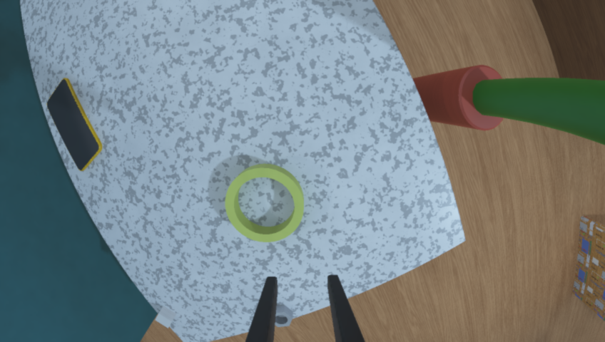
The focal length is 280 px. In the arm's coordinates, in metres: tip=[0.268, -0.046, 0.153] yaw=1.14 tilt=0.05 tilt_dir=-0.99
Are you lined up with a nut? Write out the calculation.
Nut: at (283, 320)
Going straight down, the gripper lands at: (303, 186)
Error right in the picture ≈ -0.039 m
Error up in the picture ≈ -0.224 m
Picture right, in the arm's axes = (cos(yaw), sin(yaw)) = (cos(1.14), sin(1.14)) = (0.418, 0.909)
Picture up, in the arm's axes = (-sin(yaw), cos(yaw)) = (-0.909, 0.418)
Move = error right × picture right + error up × picture up = -0.039 × (0.418, 0.909) + (-0.224) × (-0.909, 0.418) = (0.187, -0.129) m
Target = tip + move = (0.268, -0.046) + (0.187, -0.129) = (0.455, -0.175) m
Length of the move = √(0.187² + (-0.129)²) = 0.227 m
Lined up (within 0.02 m)? 0.227 ≥ 0.02, so no
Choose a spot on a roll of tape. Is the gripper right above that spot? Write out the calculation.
Roll of tape: at (252, 227)
Going straight down, the gripper lands at: (303, 186)
Error right in the picture ≈ -0.069 m
Error up in the picture ≈ -0.051 m
Picture right, in the arm's axes = (cos(yaw), sin(yaw)) = (cos(1.14), sin(1.14)) = (0.418, 0.909)
Picture up, in the arm's axes = (-sin(yaw), cos(yaw)) = (-0.909, 0.418)
Move = error right × picture right + error up × picture up = -0.069 × (0.418, 0.909) + (-0.051) × (-0.909, 0.418) = (0.018, -0.084) m
Target = tip + move = (0.268, -0.046) + (0.018, -0.084) = (0.286, -0.130) m
Length of the move = √(0.018² + (-0.084)²) = 0.086 m
Lined up (within 0.02 m)? 0.086 ≥ 0.02, so no
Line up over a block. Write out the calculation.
Block: at (165, 316)
Going straight down, the gripper lands at: (303, 186)
Error right in the picture ≈ -0.246 m
Error up in the picture ≈ -0.227 m
Picture right, in the arm's axes = (cos(yaw), sin(yaw)) = (cos(1.14), sin(1.14)) = (0.418, 0.909)
Picture up, in the arm's axes = (-sin(yaw), cos(yaw)) = (-0.909, 0.418)
Move = error right × picture right + error up × picture up = -0.246 × (0.418, 0.909) + (-0.227) × (-0.909, 0.418) = (0.104, -0.319) m
Target = tip + move = (0.268, -0.046) + (0.104, -0.319) = (0.372, -0.365) m
Length of the move = √(0.104² + (-0.319)²) = 0.336 m
Lined up before the move (within 0.02 m)? 0.336 ≥ 0.02, so no
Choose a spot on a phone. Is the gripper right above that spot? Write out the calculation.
Phone: at (73, 125)
Going straight down, the gripper lands at: (303, 186)
Error right in the picture ≈ -0.358 m
Error up in the picture ≈ 0.107 m
Picture right, in the arm's axes = (cos(yaw), sin(yaw)) = (cos(1.14), sin(1.14)) = (0.418, 0.909)
Picture up, in the arm's axes = (-sin(yaw), cos(yaw)) = (-0.909, 0.418)
Move = error right × picture right + error up × picture up = -0.358 × (0.418, 0.909) + 0.107 × (-0.909, 0.418) = (-0.247, -0.281) m
Target = tip + move = (0.268, -0.046) + (-0.247, -0.281) = (0.021, -0.327) m
Length of the move = √((-0.247)² + (-0.281)²) = 0.374 m
Lined up (within 0.02 m)? 0.374 ≥ 0.02, so no
